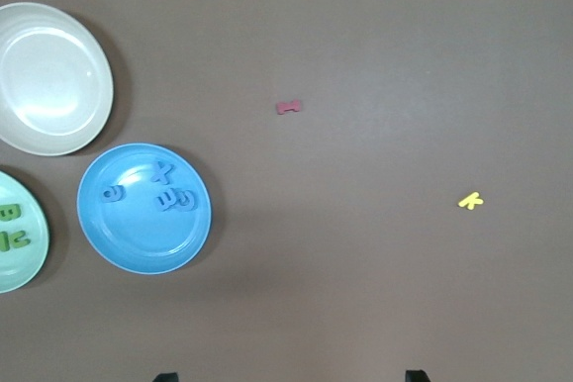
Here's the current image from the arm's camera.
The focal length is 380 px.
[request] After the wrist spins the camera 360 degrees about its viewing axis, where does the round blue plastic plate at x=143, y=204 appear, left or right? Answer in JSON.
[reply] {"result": "left"}
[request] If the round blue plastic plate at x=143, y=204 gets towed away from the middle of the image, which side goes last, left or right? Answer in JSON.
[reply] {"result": "right"}
